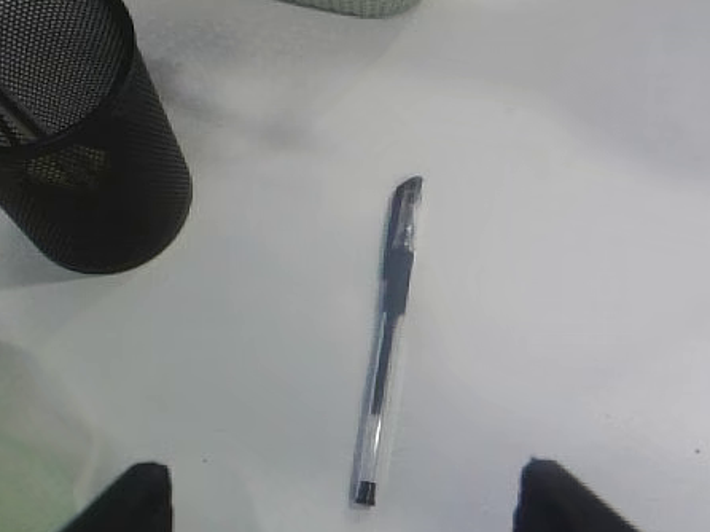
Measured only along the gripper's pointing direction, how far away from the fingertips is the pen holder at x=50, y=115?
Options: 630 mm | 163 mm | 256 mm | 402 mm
256 mm
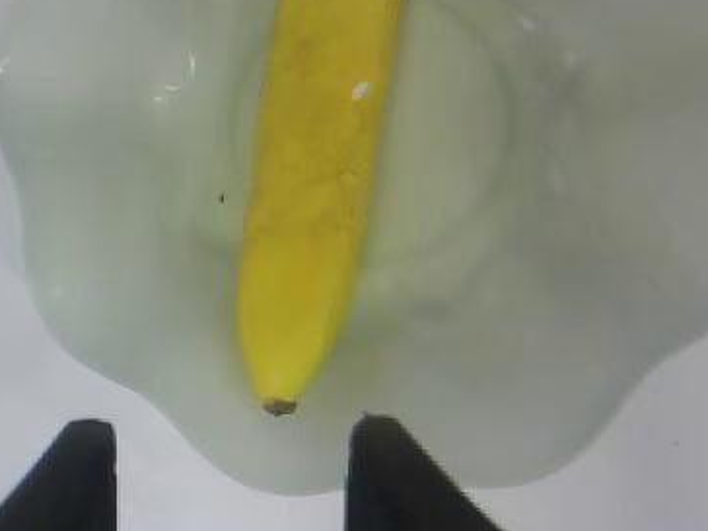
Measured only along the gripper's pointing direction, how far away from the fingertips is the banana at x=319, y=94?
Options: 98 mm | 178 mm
178 mm
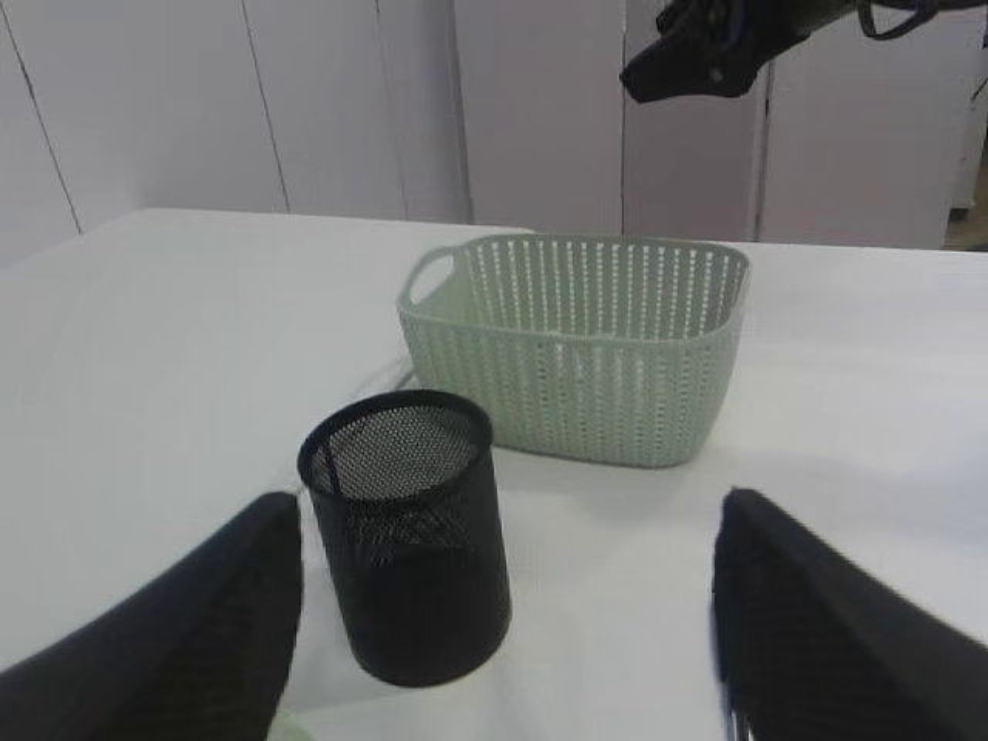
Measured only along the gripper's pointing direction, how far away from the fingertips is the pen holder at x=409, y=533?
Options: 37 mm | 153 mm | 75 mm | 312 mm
153 mm
